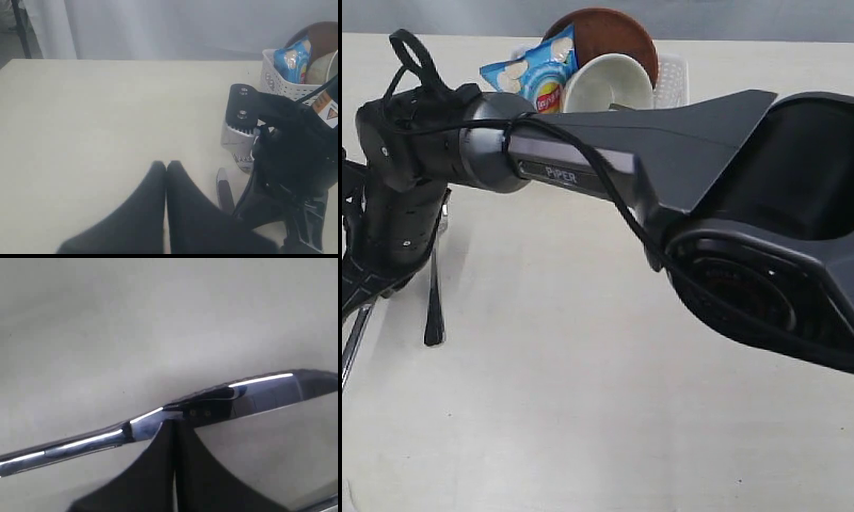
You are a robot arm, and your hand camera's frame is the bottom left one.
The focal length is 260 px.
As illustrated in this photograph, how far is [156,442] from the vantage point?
0.09 m

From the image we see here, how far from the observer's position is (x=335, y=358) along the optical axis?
12.4 centimetres

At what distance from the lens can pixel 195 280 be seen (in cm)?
13.3

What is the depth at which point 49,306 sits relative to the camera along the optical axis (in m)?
0.14

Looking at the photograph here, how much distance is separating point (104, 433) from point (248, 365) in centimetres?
7.9

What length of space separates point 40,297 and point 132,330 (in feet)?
0.18

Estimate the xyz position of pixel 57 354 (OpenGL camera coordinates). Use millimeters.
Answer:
(-59, 10, -139)

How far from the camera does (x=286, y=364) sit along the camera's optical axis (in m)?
0.13

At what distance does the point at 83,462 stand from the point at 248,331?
10.6 centimetres

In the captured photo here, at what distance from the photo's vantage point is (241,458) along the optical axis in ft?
0.41

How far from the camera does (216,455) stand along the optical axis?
4.98 inches

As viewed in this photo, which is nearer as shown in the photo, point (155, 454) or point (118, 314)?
point (155, 454)

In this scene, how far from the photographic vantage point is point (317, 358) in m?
0.12

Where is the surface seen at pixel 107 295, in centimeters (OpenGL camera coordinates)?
(-3.2, 4.2, -13.8)

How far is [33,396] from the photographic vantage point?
0.455 feet

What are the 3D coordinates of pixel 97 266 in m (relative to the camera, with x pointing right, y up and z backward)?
(-0.038, 0.057, -0.139)

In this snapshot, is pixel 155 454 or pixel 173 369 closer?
pixel 155 454

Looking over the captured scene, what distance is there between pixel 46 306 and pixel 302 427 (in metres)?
0.14

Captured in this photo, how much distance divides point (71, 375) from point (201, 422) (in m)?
0.07

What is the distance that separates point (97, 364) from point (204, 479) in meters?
0.09
